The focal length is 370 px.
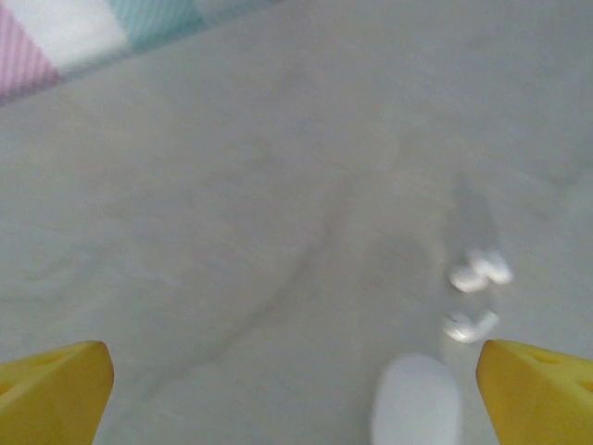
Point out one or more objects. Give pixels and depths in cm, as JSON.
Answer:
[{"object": "case", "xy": [417, 403], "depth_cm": 20.3}]

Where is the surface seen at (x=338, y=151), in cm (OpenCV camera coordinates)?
(3.9, -5.9, 29.7)

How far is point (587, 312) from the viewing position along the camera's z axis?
0.215m

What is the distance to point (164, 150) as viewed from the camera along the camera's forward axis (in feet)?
1.057

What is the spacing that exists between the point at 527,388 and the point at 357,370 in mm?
148

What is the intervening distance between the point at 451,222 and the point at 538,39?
216 millimetres

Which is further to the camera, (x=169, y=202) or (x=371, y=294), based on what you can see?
(x=169, y=202)

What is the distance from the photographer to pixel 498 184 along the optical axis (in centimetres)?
26.3

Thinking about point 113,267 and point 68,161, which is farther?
point 68,161

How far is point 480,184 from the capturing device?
26.5 cm

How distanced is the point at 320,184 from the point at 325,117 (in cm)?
7.0

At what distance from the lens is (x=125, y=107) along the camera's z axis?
357mm

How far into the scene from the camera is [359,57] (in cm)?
34.8

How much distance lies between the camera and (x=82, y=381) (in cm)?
8.6

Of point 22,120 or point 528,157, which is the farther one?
point 22,120

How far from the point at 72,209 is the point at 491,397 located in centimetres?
32.0

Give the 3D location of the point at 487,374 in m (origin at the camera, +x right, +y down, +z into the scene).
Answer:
(0.051, 0.039, 0.094)

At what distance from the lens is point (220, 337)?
0.773ft
